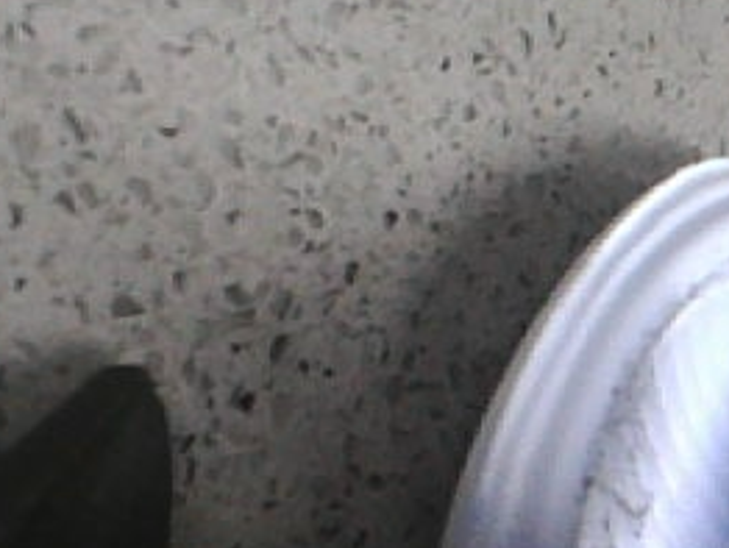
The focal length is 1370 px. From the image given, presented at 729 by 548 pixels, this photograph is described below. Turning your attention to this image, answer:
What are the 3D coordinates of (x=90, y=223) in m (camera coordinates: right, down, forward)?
(-0.025, -0.005, 0.132)

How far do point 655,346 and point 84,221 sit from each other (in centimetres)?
5.7

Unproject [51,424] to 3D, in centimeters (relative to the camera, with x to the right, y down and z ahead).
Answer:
(-2.2, 1.0, 10.5)

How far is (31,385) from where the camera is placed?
0.129 m

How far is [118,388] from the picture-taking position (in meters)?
0.111

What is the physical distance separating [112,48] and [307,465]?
4.8cm

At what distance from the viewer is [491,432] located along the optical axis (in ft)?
0.439

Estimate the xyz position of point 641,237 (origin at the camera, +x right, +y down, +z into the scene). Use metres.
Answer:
(0.030, -0.004, 0.146)

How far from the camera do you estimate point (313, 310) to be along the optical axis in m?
0.150

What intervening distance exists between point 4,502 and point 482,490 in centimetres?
5.0

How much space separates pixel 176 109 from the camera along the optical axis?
138 mm

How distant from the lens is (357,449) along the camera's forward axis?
0.505ft

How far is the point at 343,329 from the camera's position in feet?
0.500

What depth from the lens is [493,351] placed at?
6.62 inches

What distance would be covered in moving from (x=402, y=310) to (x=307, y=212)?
17 millimetres

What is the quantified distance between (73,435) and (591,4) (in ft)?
0.339

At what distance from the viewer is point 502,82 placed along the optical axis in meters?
0.168

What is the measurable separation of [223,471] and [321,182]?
31 millimetres
